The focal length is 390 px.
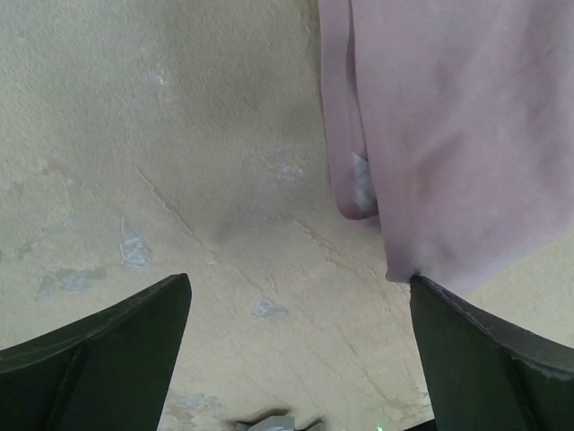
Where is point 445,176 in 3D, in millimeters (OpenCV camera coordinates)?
(60, -15, 141)

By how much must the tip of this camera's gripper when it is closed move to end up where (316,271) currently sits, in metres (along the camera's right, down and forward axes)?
(0.009, 0.001, 0.035)

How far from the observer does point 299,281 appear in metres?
0.19

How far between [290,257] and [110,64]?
10.1 cm

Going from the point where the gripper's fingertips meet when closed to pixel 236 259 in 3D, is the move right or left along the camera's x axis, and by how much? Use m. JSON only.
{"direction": "left", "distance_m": 0.027}

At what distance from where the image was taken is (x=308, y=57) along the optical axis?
122 millimetres

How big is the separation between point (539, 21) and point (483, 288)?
0.414 feet

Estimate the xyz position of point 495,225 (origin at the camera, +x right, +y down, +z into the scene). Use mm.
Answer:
(86, 4, 152)

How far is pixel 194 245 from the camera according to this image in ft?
0.57

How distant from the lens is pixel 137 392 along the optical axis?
0.11 metres

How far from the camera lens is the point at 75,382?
0.265 feet

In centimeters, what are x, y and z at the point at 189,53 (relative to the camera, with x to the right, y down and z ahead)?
(-3.0, -5.0, 12.2)

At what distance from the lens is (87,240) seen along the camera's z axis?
17.2cm

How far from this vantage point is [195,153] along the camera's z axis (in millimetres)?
144

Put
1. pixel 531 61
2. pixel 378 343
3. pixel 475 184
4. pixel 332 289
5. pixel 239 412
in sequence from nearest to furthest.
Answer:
pixel 531 61 < pixel 475 184 < pixel 332 289 < pixel 378 343 < pixel 239 412

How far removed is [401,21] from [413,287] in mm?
89

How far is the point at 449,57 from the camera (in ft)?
0.39

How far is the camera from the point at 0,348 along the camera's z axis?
222mm

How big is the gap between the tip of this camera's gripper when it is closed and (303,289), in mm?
44

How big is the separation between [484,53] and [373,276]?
10.7 centimetres

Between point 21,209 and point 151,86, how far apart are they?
80mm

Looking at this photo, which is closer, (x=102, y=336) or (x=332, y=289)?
(x=102, y=336)

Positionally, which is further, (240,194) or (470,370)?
(240,194)

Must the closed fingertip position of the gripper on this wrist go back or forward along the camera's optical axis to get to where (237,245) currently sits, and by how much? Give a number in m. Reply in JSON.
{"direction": "forward", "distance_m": 0.024}

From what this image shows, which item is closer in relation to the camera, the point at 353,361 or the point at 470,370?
the point at 470,370

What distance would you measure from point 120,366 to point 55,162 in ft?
0.29

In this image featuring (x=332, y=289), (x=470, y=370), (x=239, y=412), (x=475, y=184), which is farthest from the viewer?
(x=239, y=412)
